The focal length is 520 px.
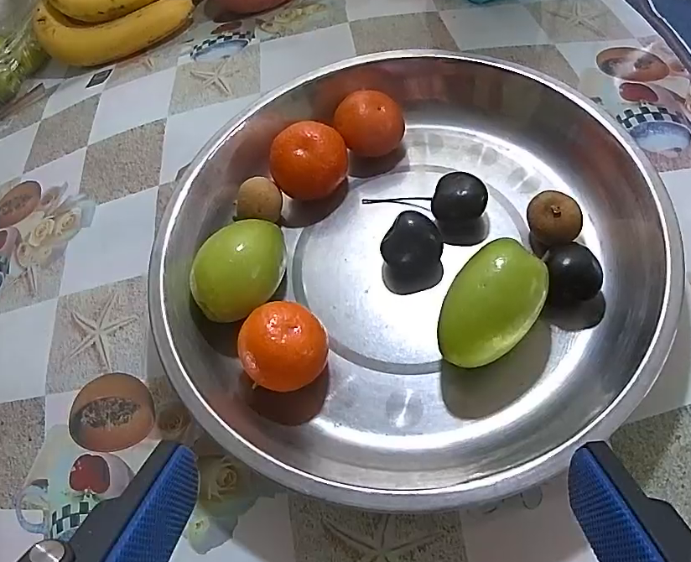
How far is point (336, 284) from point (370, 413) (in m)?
0.063

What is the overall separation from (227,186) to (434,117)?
11.7 cm

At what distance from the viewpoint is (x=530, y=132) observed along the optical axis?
0.815 ft

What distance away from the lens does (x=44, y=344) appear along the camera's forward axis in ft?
0.827

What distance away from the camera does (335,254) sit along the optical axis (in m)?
0.244

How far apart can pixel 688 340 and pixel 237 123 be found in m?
0.243

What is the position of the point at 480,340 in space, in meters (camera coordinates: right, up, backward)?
(0.049, -0.022, -0.183)

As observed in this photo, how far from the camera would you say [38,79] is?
0.413 m

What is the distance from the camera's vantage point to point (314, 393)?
0.691ft

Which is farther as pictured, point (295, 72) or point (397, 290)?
point (295, 72)

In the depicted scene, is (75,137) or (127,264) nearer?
(127,264)

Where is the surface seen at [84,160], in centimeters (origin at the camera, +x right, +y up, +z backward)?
(-18.2, 8.5, -32.0)

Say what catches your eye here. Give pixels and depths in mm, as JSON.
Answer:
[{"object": "steel tray", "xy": [649, 200], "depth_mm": 195}]

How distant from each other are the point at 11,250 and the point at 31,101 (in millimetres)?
184

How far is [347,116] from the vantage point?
0.250 metres

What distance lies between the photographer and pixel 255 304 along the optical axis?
0.216 meters

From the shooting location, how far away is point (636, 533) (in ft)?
0.233

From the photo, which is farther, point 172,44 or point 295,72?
point 172,44
